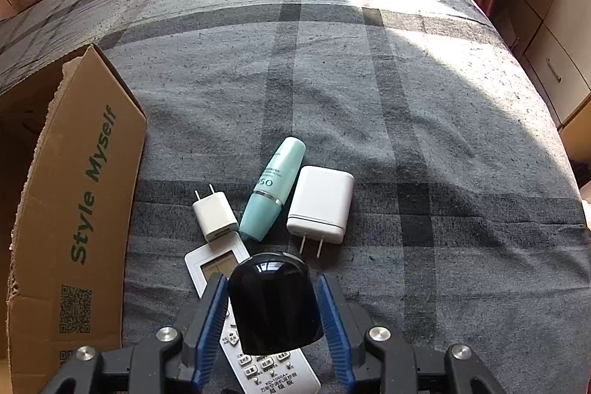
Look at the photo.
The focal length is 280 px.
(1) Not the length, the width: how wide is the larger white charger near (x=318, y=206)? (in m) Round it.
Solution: 0.04 metres
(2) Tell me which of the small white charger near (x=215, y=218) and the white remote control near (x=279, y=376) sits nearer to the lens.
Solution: the white remote control
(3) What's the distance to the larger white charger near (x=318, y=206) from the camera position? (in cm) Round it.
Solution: 20 centimetres
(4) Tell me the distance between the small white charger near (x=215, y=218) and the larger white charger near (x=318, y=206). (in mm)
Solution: 75 millimetres
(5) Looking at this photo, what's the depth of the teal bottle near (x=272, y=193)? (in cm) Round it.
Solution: 21 centimetres
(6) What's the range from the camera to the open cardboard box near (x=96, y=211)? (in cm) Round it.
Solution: 18 centimetres
